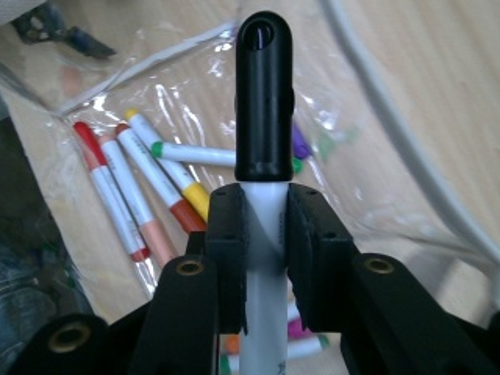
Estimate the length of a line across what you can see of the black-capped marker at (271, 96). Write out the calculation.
Real span ≈ 1.8 cm
Opposite edges: (236, 96), (293, 97)
Apparent span = √((293 − 236)² + (97 − 96)²) = 57 px
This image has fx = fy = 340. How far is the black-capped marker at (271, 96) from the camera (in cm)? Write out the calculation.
Distance from the camera = focal length × real span ÷ apparent span = 340 × 1.8 ÷ 57 = 10.7 cm
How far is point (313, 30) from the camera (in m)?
0.34
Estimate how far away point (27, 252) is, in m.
0.36
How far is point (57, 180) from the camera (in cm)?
30.8
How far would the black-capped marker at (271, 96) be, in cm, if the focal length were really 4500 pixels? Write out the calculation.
Distance from the camera = focal length × real span ÷ apparent span = 4500 × 1.8 ÷ 57 = 142.1 cm
